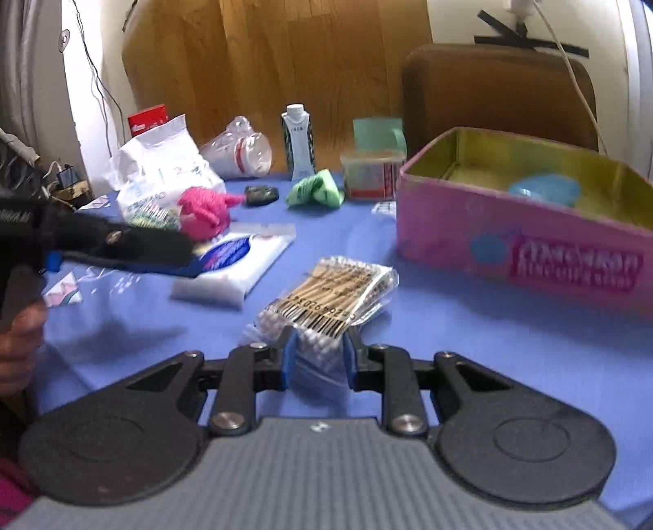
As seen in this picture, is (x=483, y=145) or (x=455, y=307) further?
(x=483, y=145)

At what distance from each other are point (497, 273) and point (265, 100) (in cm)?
55.9

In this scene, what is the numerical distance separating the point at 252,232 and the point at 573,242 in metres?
0.277

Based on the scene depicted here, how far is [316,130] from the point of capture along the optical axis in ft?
1.857

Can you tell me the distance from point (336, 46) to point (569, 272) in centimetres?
52.1

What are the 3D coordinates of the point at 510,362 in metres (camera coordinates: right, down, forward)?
(0.111, 0.058, 0.140)

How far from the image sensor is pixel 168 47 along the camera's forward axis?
21.67 inches

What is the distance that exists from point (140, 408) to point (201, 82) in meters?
0.734

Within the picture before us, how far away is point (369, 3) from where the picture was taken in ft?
1.273

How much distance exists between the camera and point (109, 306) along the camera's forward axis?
0.783 feet

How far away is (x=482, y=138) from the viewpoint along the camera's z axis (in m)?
0.395

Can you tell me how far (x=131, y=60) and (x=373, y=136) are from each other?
72.6cm

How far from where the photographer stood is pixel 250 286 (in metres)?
0.230

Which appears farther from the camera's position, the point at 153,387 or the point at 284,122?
the point at 284,122

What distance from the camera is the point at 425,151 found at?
0.884 ft

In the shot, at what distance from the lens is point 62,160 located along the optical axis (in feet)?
2.353

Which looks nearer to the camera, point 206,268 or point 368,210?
point 206,268

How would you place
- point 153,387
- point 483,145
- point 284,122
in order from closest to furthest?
1. point 153,387
2. point 483,145
3. point 284,122

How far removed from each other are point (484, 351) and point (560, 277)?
88mm

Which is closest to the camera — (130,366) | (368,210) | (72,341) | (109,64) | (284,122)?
(130,366)

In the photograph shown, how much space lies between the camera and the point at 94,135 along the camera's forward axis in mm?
698

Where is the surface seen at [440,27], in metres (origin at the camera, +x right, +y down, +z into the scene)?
(0.214, -0.401, 0.374)

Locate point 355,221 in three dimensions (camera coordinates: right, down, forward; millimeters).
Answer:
(41, -40, 310)
